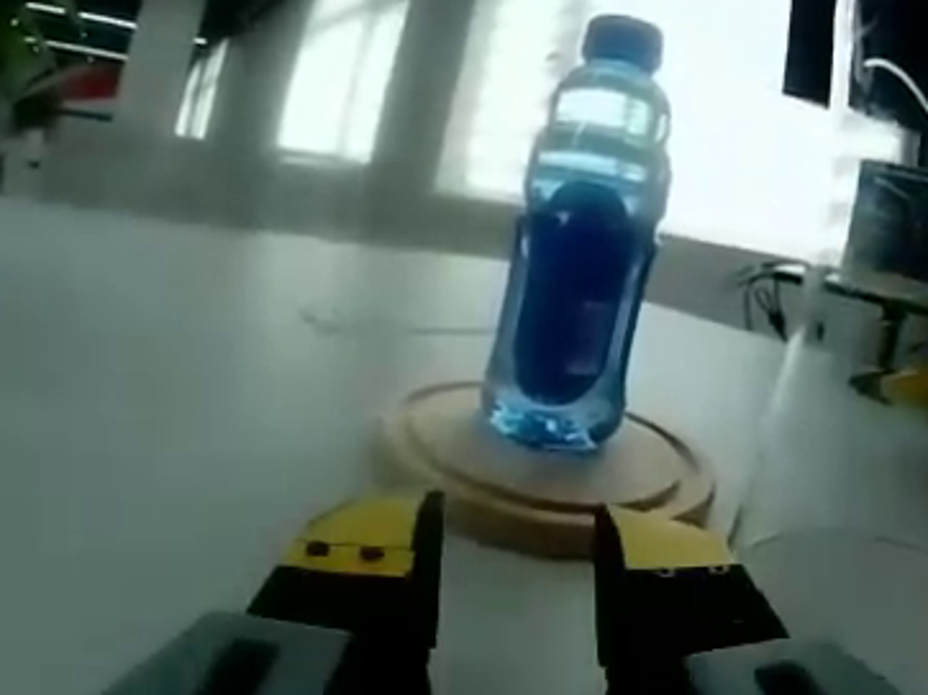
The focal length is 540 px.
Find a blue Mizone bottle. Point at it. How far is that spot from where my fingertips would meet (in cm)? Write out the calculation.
Where the fingertips would meet: pixel (532, 480), depth ≈ 12.4 cm
Blue Mizone bottle: pixel (580, 260), depth ≈ 23.4 cm
Ahead = object depth - fingertip depth = 23.4 - 12.4 = 11.0 cm
Right of the fingertips ≈ 1.9 cm
Down from the fingertips ≈ -5.5 cm
Total distance = √(ahead² + right² + down²) = √(11.0² + 1.9² + (-5.5)²) = 12.4 cm
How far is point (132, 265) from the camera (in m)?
0.47
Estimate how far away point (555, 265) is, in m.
0.24
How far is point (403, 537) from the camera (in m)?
0.09
